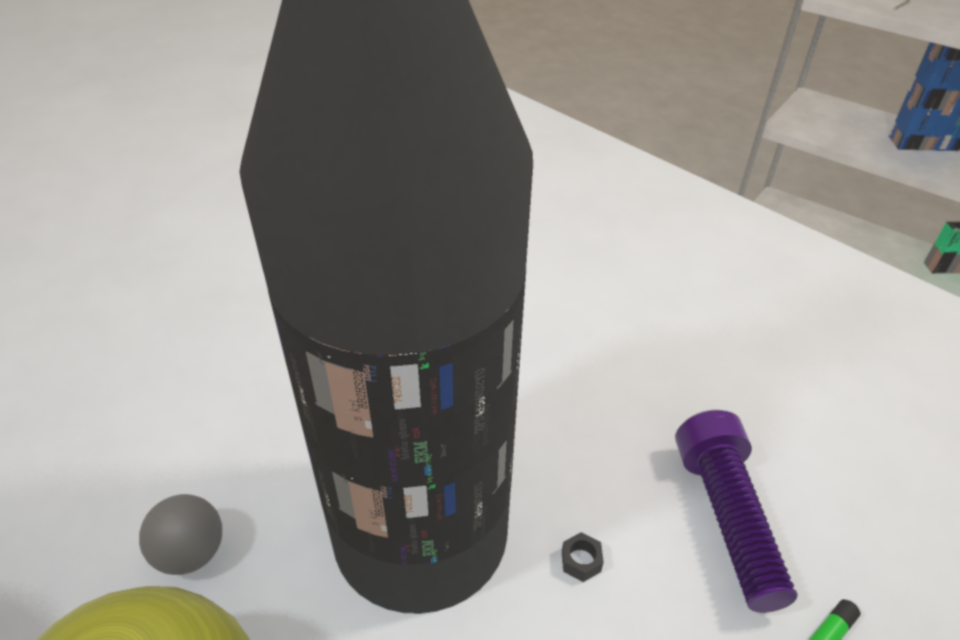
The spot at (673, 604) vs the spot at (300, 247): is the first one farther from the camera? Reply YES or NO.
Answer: YES
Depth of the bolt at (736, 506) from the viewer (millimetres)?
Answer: Its depth is about 307 millimeters.
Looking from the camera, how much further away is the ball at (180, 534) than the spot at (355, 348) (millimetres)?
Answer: I'd say 97 millimeters.
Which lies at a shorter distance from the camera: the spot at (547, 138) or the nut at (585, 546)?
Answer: The nut at (585, 546) is closest.
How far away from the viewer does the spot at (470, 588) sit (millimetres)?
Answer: About 297 millimeters.
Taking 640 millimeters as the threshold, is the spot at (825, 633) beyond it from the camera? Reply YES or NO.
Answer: NO
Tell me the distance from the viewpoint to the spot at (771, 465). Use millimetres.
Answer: I'd say 350 millimeters.
